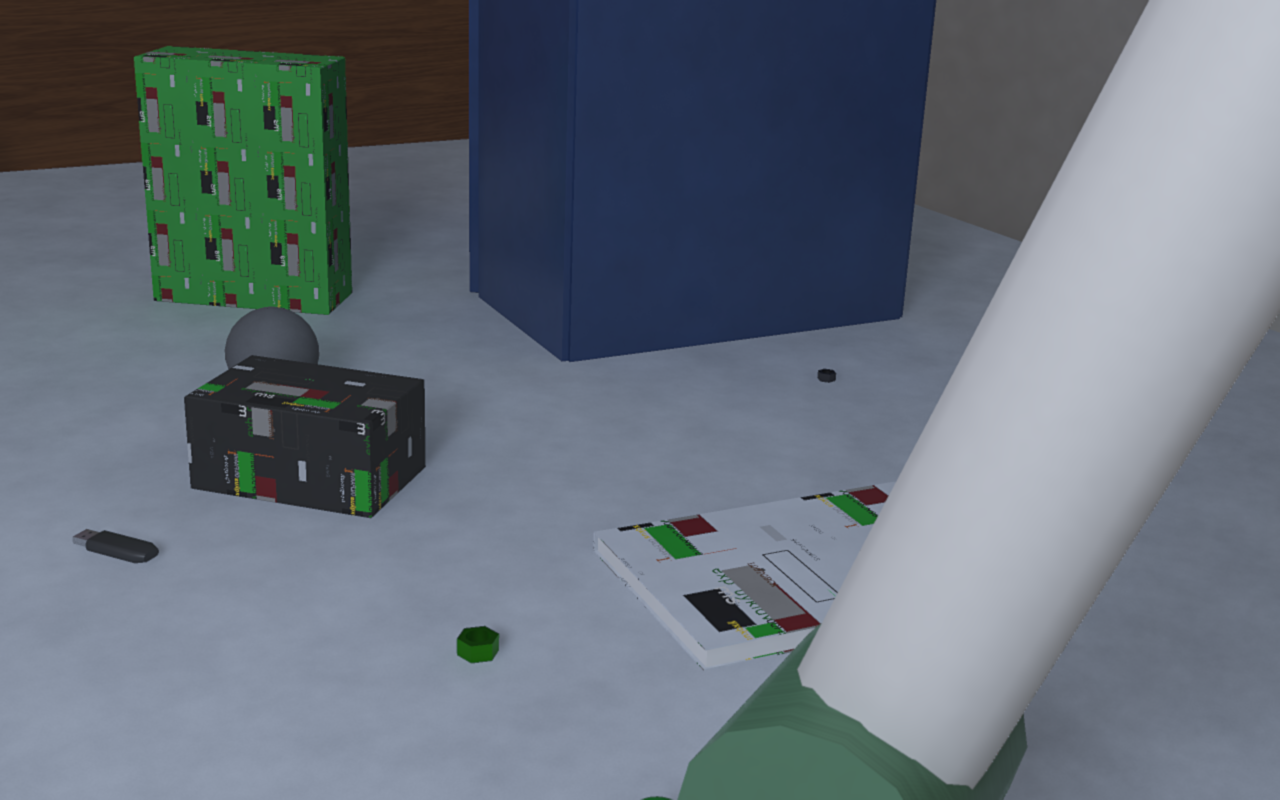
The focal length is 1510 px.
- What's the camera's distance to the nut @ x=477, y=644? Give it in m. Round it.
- 0.77 m
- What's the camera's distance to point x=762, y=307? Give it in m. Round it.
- 1.26 m
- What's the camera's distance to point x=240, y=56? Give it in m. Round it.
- 1.25 m
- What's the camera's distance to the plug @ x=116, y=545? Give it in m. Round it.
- 0.86 m
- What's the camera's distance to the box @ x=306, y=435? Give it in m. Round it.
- 0.91 m
